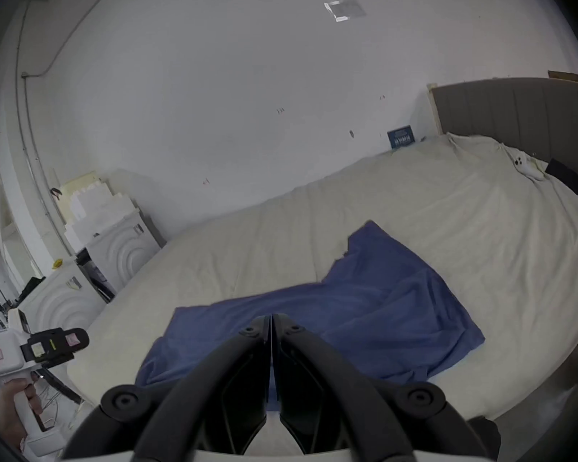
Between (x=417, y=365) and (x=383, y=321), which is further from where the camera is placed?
(x=383, y=321)

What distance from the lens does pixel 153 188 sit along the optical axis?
1.32 m

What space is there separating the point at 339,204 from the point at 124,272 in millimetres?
1305

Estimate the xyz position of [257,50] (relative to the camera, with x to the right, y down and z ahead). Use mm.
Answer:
(-159, -1054, 886)

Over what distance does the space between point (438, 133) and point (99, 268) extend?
2242 millimetres

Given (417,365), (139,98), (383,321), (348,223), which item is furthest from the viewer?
(139,98)

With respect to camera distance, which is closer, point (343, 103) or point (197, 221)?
point (343, 103)

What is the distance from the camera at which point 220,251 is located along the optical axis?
778 mm

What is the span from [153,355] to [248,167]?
3.651 feet

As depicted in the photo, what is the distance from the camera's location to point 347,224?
58.6 centimetres

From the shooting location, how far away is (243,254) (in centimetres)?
68.2

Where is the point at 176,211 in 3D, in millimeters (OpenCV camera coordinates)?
(-845, -147, 1394)

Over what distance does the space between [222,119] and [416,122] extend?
1.22m

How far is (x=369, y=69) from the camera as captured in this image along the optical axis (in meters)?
0.91

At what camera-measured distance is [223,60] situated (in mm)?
910

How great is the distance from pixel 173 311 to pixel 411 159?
112.5 centimetres

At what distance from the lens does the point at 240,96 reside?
3.360 feet

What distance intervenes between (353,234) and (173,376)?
531 millimetres

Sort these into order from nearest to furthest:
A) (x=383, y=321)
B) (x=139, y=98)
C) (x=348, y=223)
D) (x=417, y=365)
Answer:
(x=417, y=365) → (x=383, y=321) → (x=348, y=223) → (x=139, y=98)

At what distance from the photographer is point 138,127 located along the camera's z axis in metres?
1.09

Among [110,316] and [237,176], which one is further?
[237,176]

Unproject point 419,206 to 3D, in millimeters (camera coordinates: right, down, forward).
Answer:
(368, -67, 503)

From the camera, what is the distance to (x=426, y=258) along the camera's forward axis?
1.172ft
